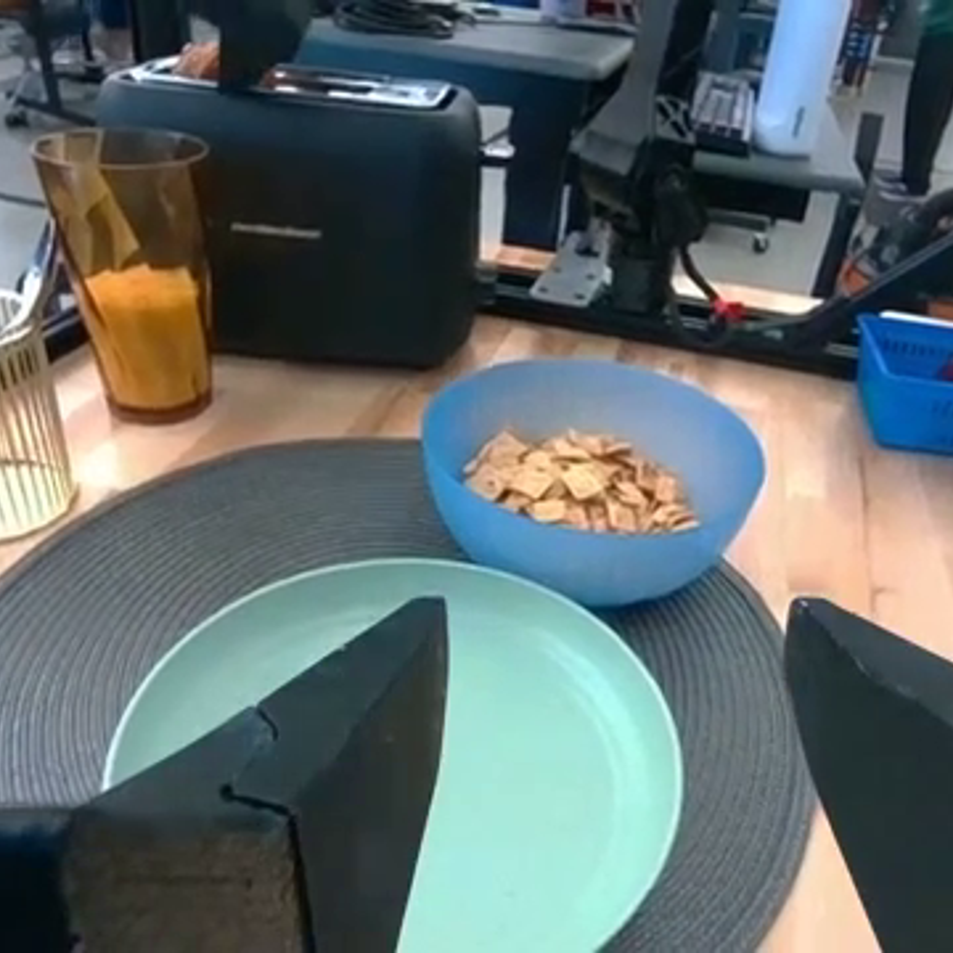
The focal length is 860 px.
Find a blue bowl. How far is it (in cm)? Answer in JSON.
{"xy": [544, 398], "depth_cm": 51.4}
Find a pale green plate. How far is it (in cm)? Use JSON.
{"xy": [554, 808], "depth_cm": 31.3}
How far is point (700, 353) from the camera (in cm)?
70.1
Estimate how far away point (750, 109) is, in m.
1.130
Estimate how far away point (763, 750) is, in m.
0.354
